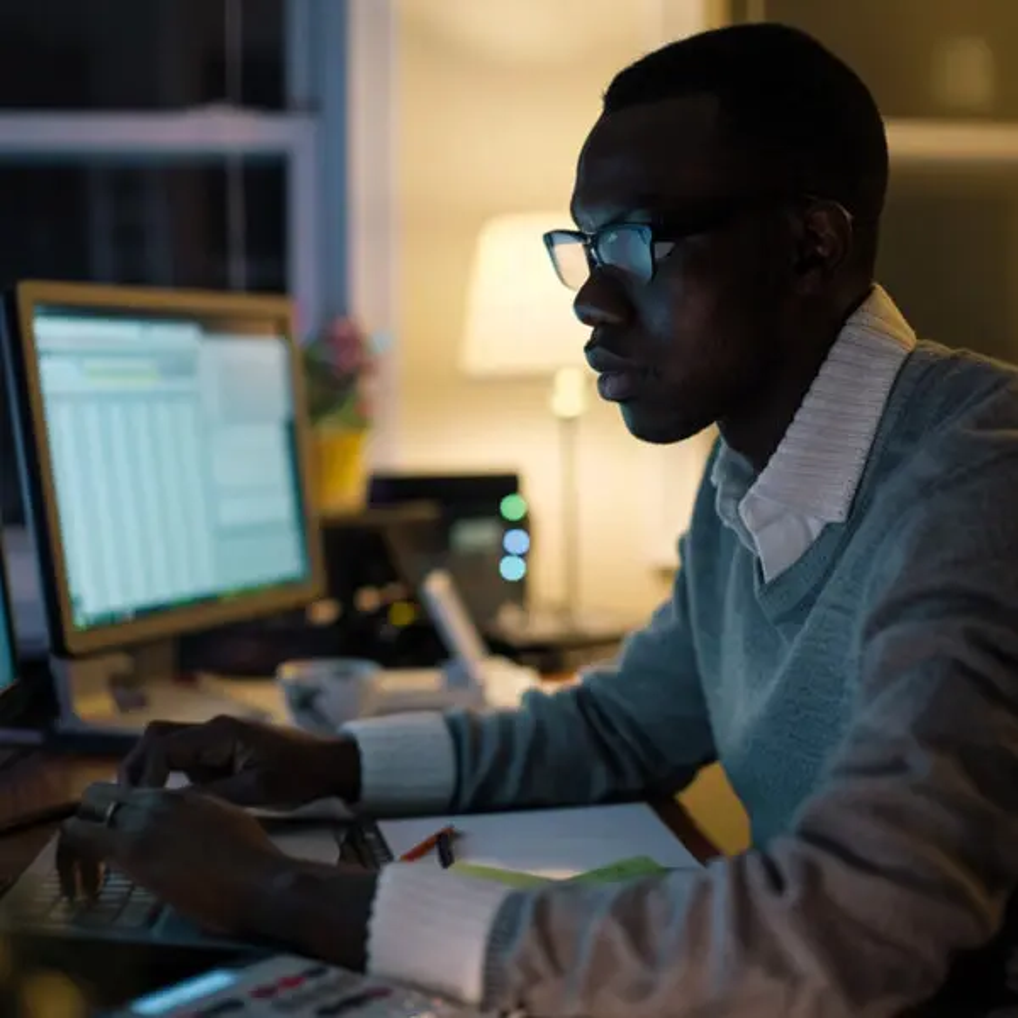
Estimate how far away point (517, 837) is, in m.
1.182
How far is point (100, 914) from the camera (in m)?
0.968
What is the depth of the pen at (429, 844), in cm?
112.7
